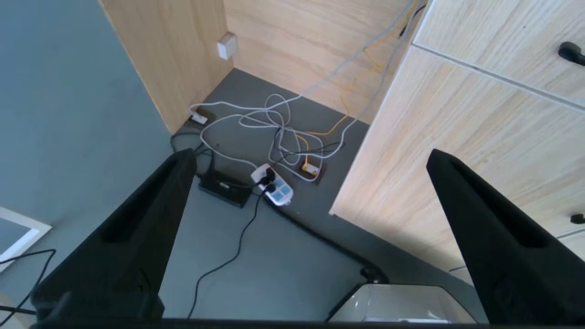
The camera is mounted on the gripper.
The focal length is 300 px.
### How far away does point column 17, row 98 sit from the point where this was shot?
It's about 120.9 cm away.

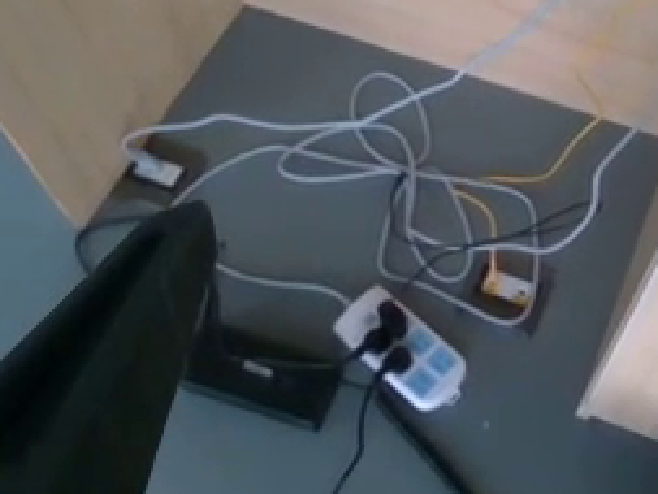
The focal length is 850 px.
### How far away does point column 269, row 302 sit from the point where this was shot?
It's about 110.5 cm away.

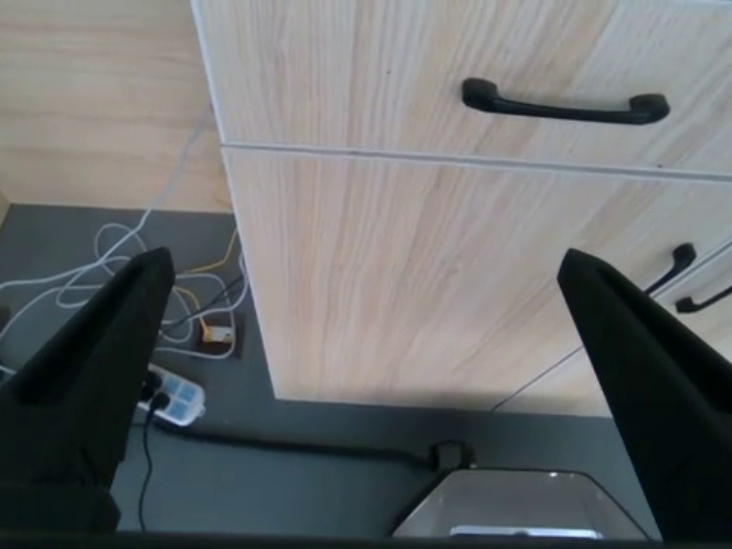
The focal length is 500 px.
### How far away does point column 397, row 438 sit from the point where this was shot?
It's about 99.4 cm away.

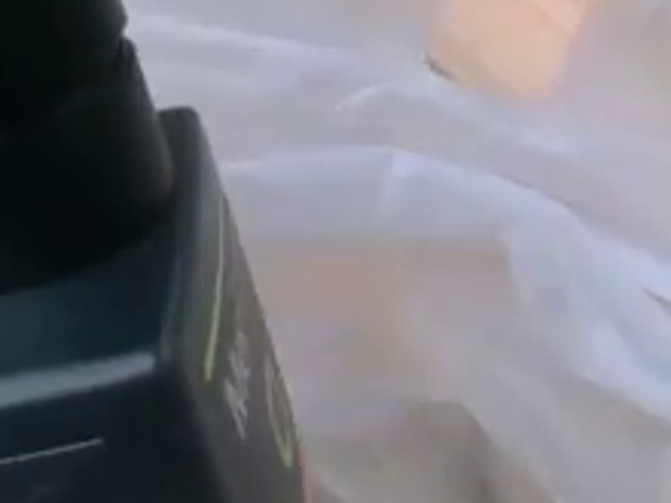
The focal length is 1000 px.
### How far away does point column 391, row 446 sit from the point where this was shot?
It's about 23.6 cm away.

